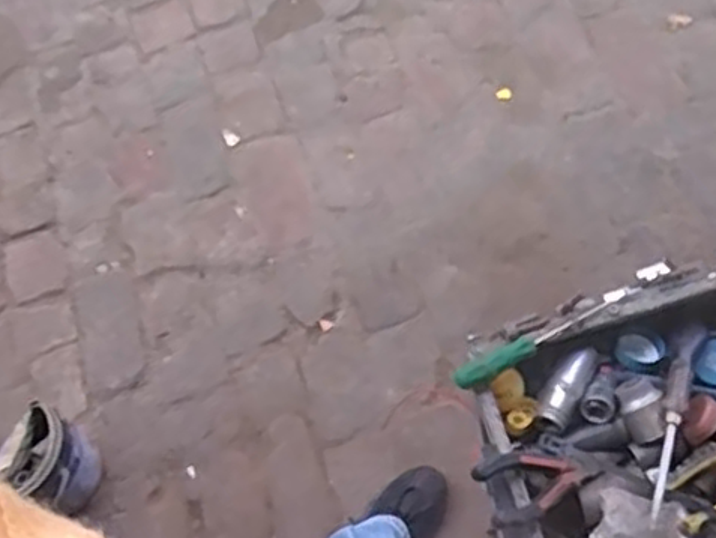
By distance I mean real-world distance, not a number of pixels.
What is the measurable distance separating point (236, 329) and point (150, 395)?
18.1 centimetres

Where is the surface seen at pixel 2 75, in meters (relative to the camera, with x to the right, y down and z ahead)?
(-0.695, -0.376, 1.808)

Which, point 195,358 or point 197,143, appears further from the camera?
point 197,143

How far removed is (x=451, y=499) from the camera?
1.399m

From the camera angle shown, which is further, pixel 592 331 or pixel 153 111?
pixel 153 111

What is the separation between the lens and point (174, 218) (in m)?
1.638

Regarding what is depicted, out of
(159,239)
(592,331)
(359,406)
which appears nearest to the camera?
(592,331)

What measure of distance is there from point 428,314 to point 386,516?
37.8 cm

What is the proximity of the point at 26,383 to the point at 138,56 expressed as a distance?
0.689 metres

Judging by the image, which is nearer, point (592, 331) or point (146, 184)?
point (592, 331)

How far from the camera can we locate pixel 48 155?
5.632ft

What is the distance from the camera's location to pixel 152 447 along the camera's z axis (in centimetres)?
150.1

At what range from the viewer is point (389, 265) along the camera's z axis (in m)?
1.577

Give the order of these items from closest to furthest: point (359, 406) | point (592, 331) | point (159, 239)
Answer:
point (592, 331) → point (359, 406) → point (159, 239)

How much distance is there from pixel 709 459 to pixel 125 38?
1496mm

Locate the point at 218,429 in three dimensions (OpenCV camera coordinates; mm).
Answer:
(-231, 266, 1501)

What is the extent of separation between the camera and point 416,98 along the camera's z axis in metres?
1.748

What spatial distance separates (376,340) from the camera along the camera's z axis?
1533 mm

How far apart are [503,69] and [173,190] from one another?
2.179 ft

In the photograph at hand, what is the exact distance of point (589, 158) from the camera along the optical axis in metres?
1.621

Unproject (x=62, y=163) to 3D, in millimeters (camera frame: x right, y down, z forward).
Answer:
(-553, -197, 1723)

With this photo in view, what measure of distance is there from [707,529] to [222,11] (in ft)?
4.948

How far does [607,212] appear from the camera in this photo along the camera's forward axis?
61.86 inches
